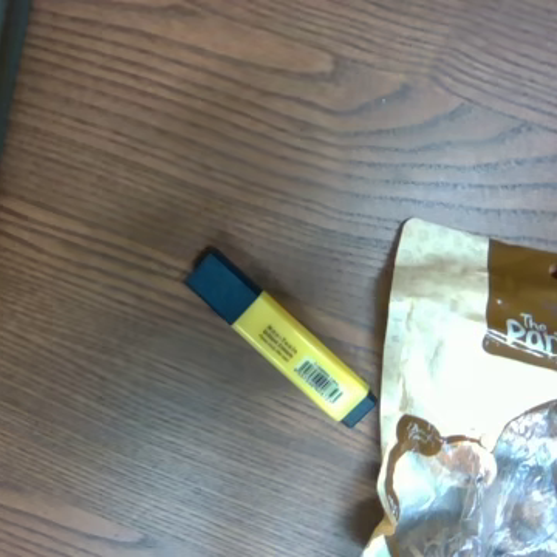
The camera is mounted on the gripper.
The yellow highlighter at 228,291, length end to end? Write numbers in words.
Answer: One hundred fifteen millimetres.
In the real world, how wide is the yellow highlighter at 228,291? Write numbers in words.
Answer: Twenty-four millimetres.
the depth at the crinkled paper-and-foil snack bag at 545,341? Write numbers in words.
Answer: Two hundred twenty-four millimetres.
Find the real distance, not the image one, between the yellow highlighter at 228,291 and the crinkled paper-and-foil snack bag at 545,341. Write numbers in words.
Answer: One hundred forty-eight millimetres.
